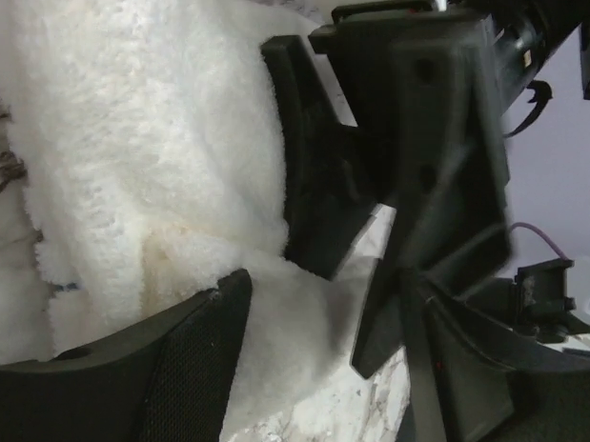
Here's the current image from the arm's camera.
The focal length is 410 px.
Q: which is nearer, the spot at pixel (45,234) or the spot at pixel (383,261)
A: The spot at pixel (45,234).
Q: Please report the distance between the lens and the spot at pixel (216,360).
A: Roughly 11.5 centimeters from the viewpoint.
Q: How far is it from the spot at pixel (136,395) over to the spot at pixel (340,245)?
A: Roughly 12.4 centimeters.
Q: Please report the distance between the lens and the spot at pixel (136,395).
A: The spot at pixel (136,395) sits about 7.2 centimeters away.
